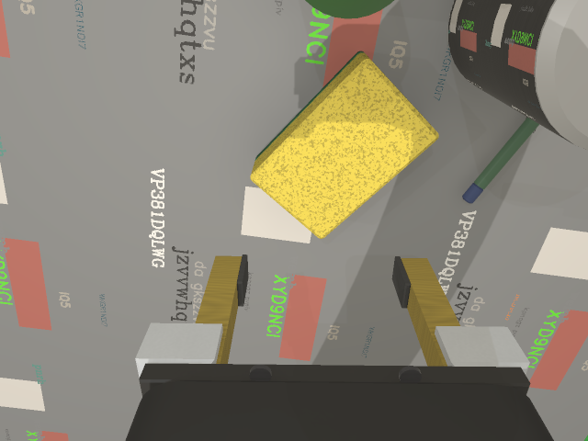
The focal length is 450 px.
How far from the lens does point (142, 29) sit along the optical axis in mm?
241

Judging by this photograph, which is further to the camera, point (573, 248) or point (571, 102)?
point (573, 248)

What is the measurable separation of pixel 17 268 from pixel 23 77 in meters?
0.137

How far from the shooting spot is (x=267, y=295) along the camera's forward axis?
322mm

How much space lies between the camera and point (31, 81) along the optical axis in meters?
0.256

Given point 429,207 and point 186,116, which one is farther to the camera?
point 429,207

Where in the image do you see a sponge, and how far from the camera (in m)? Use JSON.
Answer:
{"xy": [342, 147], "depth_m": 0.236}

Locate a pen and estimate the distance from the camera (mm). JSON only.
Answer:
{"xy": [500, 160], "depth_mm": 263}

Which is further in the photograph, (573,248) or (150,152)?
(573,248)

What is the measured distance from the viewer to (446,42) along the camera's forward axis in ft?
0.790

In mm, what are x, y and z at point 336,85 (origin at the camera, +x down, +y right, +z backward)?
(-68, 22, -226)

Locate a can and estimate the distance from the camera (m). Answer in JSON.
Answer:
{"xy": [527, 58], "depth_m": 0.150}

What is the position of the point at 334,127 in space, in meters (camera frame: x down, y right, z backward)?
(-0.048, 0.021, -0.231)

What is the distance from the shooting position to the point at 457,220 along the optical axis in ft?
0.953

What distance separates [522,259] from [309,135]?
177 millimetres

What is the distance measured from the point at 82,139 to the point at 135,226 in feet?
0.210

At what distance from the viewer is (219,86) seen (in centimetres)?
25.5

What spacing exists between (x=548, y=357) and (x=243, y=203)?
262mm

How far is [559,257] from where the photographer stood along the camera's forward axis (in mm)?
301

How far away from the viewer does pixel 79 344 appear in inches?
13.73
